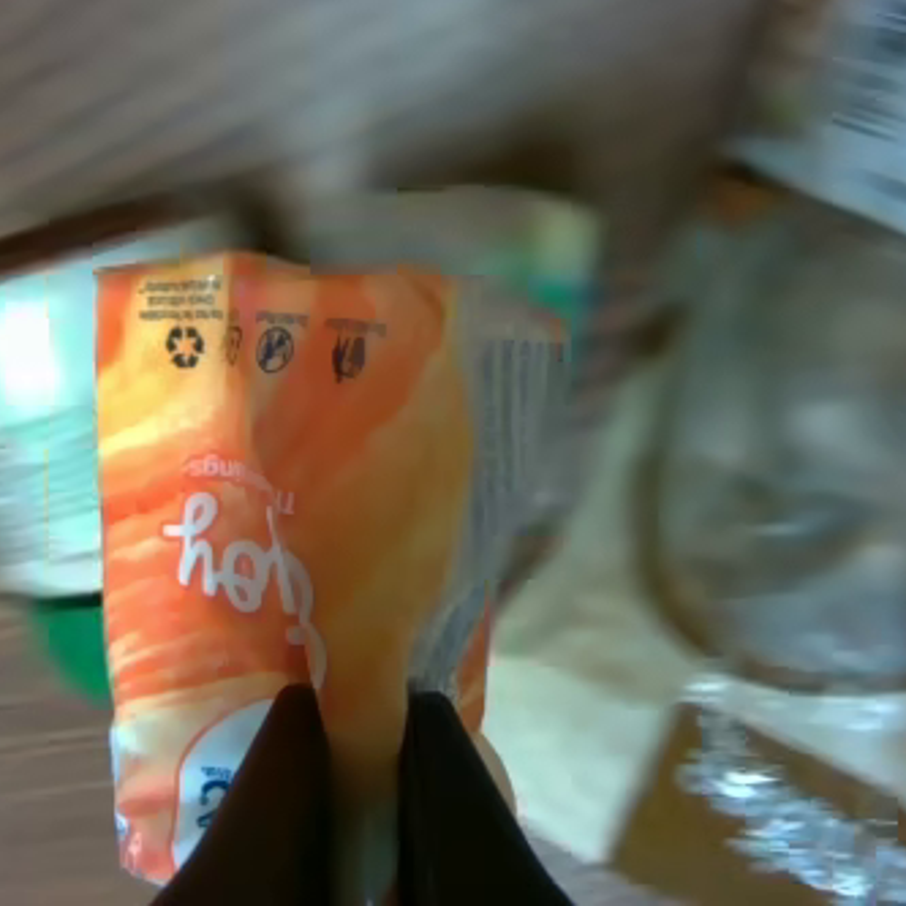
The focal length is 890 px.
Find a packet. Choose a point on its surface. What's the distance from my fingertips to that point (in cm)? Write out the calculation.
Where the fingertips would meet: at (387, 737), depth ~ 9.5 cm
Packet: at (327, 404), depth ~ 8.8 cm
Forward = object depth - fingertip depth = 8.8 - 9.5 = -0.7 cm
Right of the fingertips ~ -0.6 cm
Down from the fingertips ~ -3.6 cm
Straight-line distance = sqrt(forward**2 + right**2 + down**2) = sqrt((-0.7)**2 + (-0.6)**2 + (-3.6)**2) = 3.7 cm
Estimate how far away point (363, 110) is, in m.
0.181
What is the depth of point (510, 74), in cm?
17.4
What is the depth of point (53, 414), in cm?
14.7
